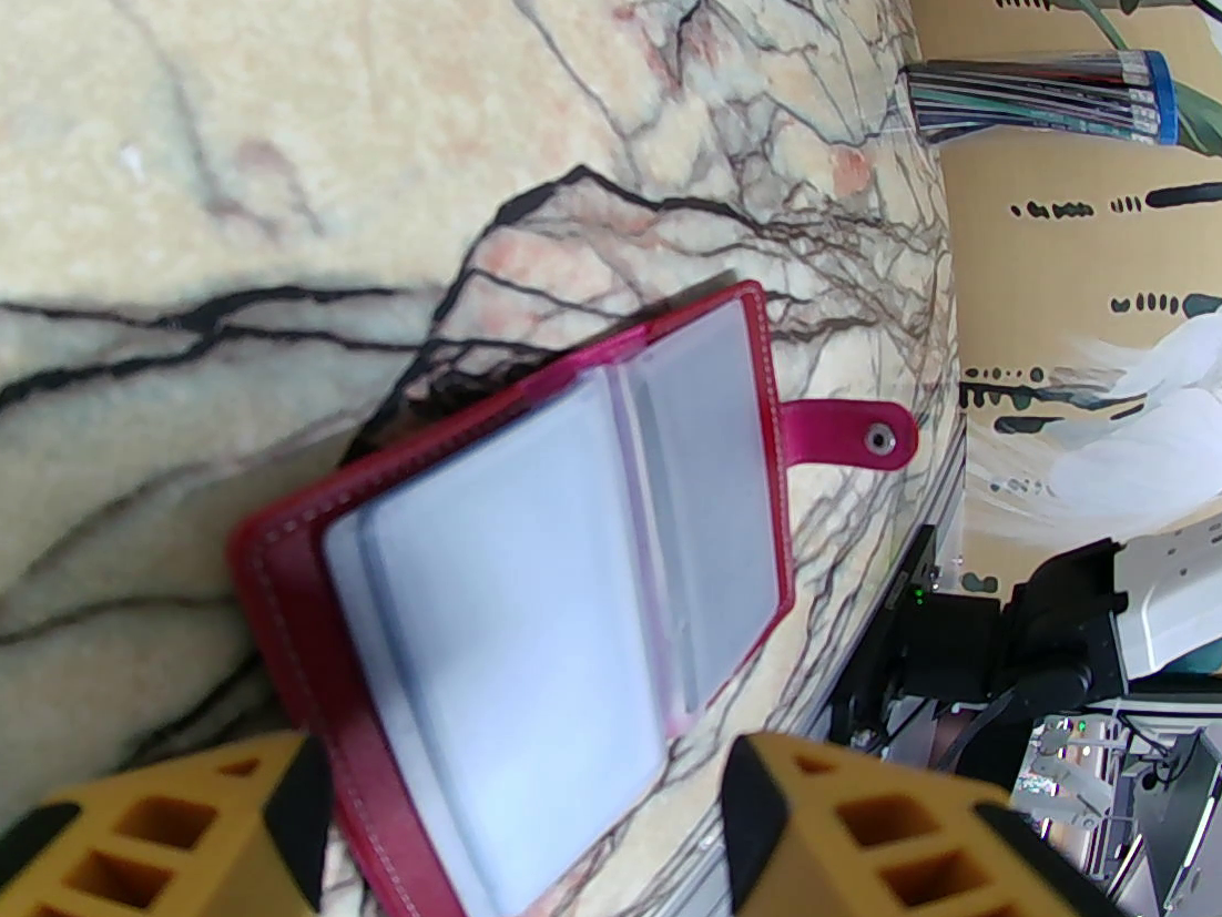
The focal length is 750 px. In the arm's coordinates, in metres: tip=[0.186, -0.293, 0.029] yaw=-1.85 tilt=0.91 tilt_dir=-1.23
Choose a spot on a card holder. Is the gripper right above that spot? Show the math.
Card holder: pixel (506, 579)
Where the gripper would land: (407, 711)
Offset right in the image ≈ 0.021 m
Offset up in the image ≈ 0.017 m
Image right, in the arm's axes = (cos(yaw), sin(yaw)) = (cos(-1.85), sin(-1.85)) = (-0.276, -0.961)
Image up, in the arm's axes = (-sin(yaw), cos(yaw)) = (0.961, -0.276)
Move = offset right * image right + offset up * image up = 0.021 * (-0.276, -0.961) + 0.017 * (0.961, -0.276) = (0.011, -0.025) m
Target = tip + move = (0.186, -0.293) + (0.011, -0.025) = (0.197, -0.318) m
Length of the move = sqrt(0.011^2 + (-0.025)^2) = 0.027 m
Lined up (within 0.02 m)? 0.027 >= 0.02, so no
